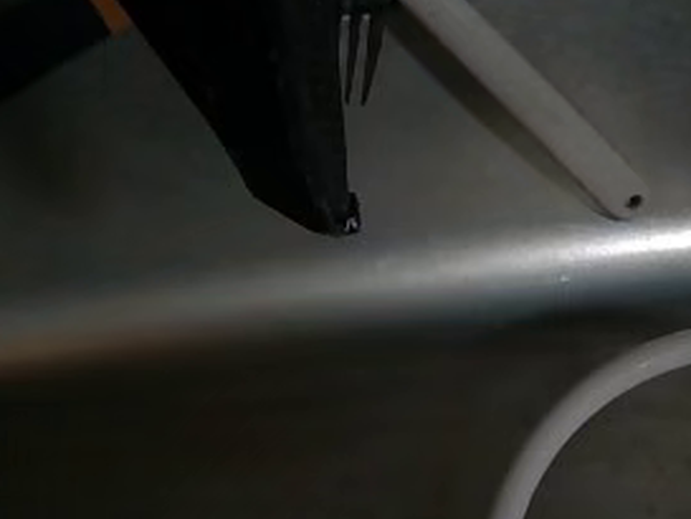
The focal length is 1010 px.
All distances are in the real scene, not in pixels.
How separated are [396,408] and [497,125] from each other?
0.333ft

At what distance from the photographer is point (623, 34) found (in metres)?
0.33

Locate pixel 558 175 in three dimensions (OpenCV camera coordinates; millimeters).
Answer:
(75, -30, 355)

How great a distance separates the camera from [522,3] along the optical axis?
1.065ft

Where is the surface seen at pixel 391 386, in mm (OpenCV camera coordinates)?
(15, 43, 340)

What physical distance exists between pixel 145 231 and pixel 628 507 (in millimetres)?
185

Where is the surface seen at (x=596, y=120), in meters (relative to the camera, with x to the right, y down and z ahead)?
(0.086, -0.048, 0.344)

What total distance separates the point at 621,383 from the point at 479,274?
4.13 inches

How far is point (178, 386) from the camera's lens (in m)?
0.35

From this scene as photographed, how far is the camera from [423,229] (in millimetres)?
362

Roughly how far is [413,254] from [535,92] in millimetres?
75

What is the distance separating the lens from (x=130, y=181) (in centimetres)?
34.2

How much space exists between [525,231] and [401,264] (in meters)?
0.05

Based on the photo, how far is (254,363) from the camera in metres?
0.36

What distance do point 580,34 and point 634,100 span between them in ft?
0.10

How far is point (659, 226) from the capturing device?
37.7 centimetres

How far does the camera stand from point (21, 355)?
1.190ft

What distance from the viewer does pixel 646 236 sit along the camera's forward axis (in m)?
0.38
